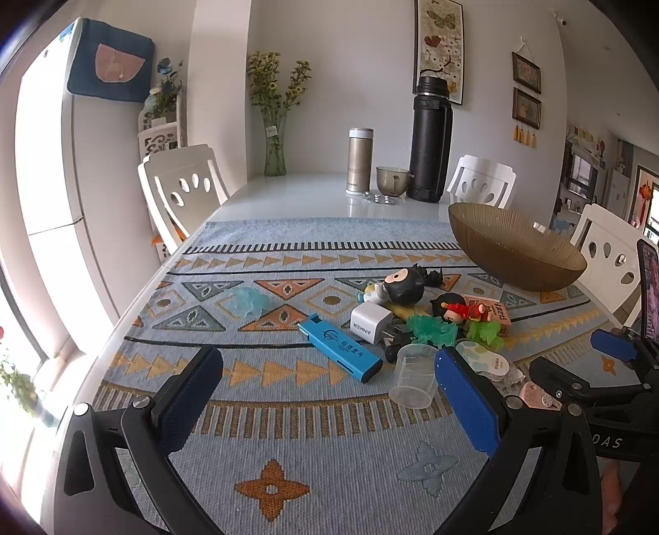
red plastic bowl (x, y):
Can't see any red plastic bowl.
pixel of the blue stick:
column 340, row 348
